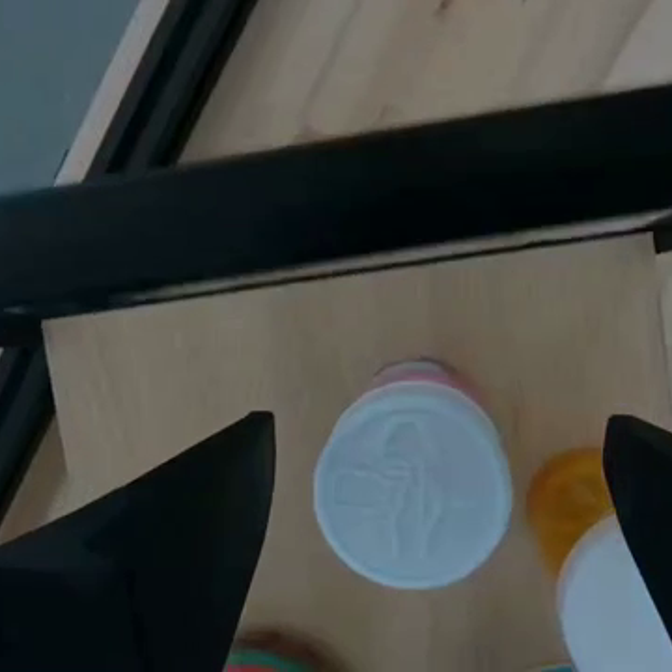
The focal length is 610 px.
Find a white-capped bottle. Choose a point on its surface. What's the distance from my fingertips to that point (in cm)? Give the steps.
Where the fingertips would meet: at (452, 446), depth: about 11.0 cm
White-capped bottle: at (411, 490), depth: about 11.5 cm
Forward = object depth - fingertip depth = 11.5 - 11.0 = 0.5 cm
Right of the fingertips: about -0.7 cm
Down from the fingertips: about 0.9 cm
Distance = sqrt(forward^2 + right^2 + down^2) = sqrt(0.5^2 + (-0.7)^2 + 0.9^2) = 1.2 cm
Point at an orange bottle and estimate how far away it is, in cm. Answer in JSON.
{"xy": [564, 490], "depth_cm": 17.1}
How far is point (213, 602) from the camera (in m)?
0.077
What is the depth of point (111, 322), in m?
0.193
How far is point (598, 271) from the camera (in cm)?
18.4
